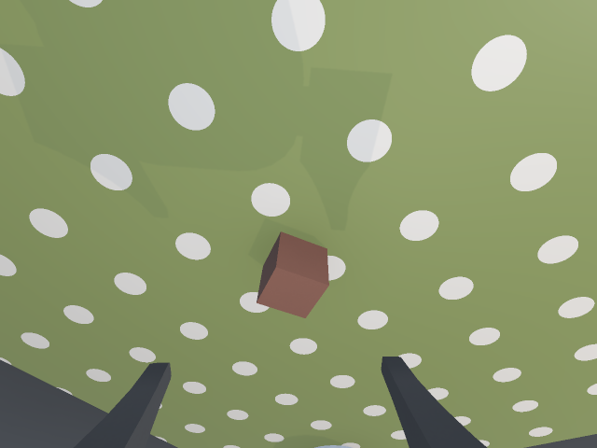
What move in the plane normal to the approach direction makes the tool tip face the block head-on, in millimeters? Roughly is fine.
7 millimeters to the right, then 17 millimeters up.
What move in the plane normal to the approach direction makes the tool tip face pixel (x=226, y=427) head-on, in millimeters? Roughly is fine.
44 millimeters to the left, then 156 millimeters down.
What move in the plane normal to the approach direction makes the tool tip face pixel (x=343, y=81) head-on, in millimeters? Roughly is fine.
23 millimeters to the right, then 88 millimeters up.
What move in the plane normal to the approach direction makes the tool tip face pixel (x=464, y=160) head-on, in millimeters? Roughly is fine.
70 millimeters to the right, then 61 millimeters up.
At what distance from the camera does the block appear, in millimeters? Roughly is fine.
129 millimeters.
